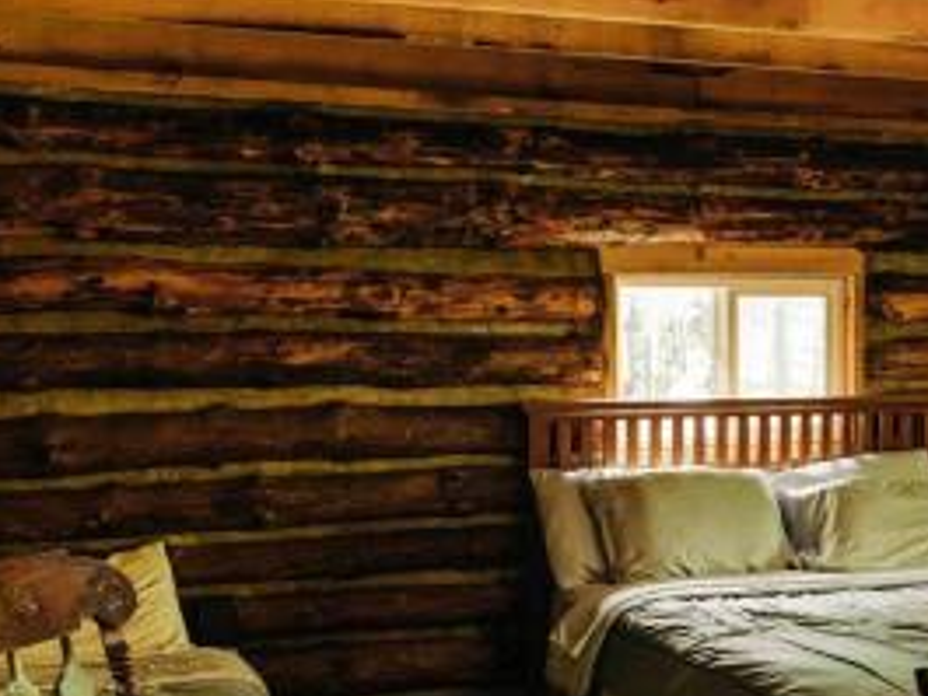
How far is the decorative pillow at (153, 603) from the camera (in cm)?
507.8
